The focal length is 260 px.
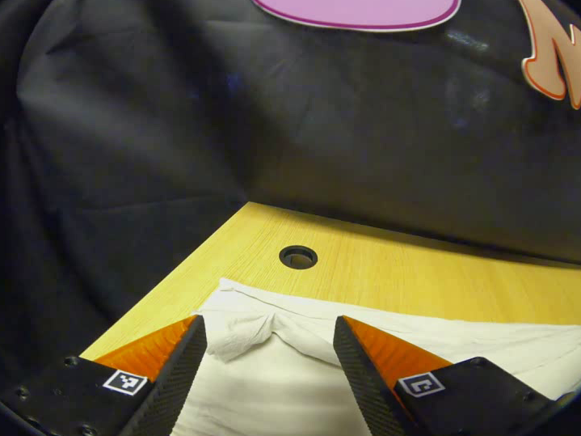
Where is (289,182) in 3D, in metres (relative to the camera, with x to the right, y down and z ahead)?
(-0.001, -0.074, 0.467)

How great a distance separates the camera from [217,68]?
1.126 ft

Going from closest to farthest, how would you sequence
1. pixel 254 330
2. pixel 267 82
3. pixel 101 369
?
pixel 101 369, pixel 254 330, pixel 267 82

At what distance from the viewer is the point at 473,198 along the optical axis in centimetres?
37.4

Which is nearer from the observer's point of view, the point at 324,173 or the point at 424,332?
the point at 424,332

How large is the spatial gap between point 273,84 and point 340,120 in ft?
0.41

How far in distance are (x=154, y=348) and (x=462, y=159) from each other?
1.510ft

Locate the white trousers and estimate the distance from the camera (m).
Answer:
[276, 402], 0.187 m

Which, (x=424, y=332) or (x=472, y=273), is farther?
(x=472, y=273)

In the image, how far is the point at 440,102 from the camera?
303 millimetres

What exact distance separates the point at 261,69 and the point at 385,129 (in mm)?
221

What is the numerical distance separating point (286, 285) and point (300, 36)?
40.4 centimetres

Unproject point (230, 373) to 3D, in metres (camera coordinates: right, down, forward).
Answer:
(-0.057, 0.177, 0.211)

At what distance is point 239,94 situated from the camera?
14.68 inches

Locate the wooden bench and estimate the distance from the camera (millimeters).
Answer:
[405, 281], 347 millimeters

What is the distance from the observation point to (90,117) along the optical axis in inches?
10.65

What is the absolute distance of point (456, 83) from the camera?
27.3 centimetres

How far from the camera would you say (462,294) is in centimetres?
31.7

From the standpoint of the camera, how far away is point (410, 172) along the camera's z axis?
38.7 centimetres
